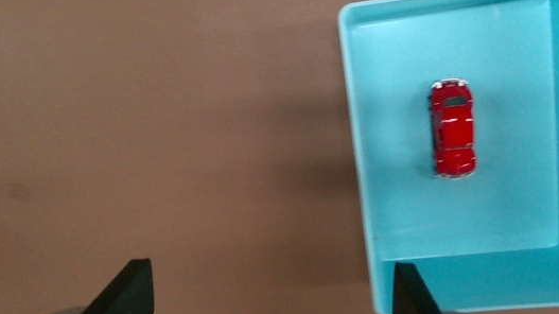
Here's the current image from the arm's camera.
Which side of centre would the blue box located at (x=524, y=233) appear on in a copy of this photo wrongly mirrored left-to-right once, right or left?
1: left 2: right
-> 1
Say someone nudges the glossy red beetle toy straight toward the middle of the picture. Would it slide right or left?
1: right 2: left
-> 2
